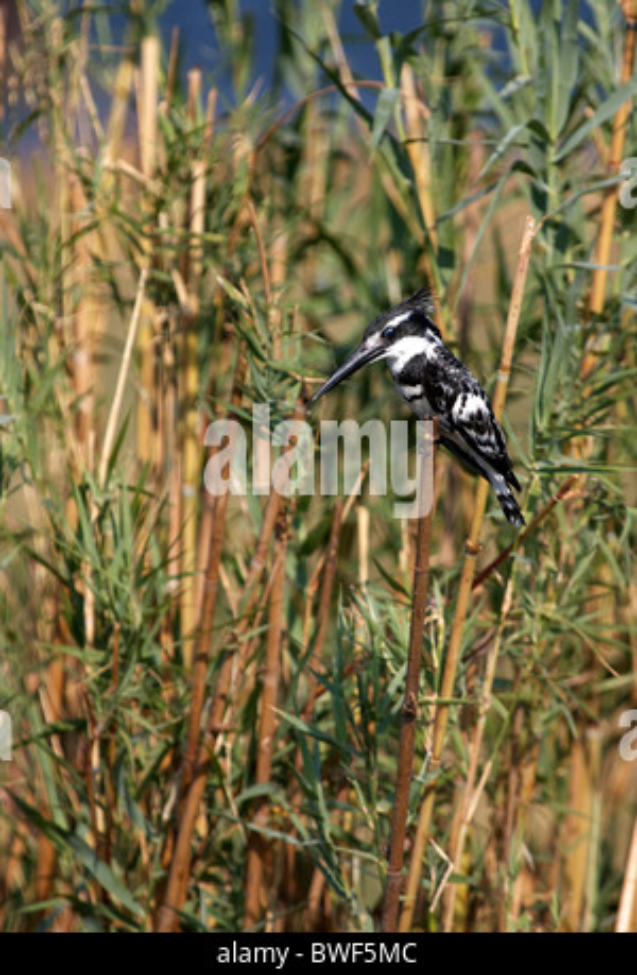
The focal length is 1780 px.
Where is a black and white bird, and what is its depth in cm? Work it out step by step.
Pixel: (438, 391)
Edge pixels: (379, 315), (523, 523)
Span in the image = √((523 - 379)² + (523 - 315)²) = 253 px
Actual span ≈ 18.5 cm
Depth = focal length × actual span / span in the image = 1780 × 18.5 / 253 = 130.2 cm
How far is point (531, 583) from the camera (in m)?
1.46
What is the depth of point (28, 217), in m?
1.64
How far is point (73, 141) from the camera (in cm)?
163.3
